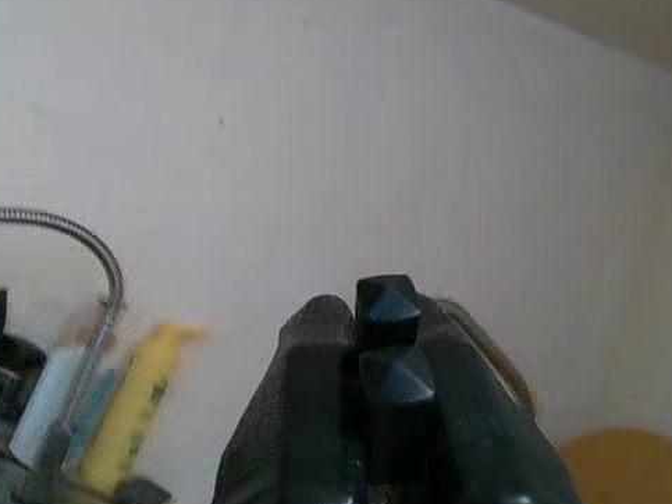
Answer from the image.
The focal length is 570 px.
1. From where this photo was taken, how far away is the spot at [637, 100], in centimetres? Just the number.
87.3
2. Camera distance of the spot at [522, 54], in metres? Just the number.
0.864
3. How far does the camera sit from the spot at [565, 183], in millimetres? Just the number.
837
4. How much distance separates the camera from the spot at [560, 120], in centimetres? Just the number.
85.3
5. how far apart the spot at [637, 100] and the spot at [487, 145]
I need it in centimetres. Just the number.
25.0
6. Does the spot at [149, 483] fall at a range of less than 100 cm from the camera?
yes
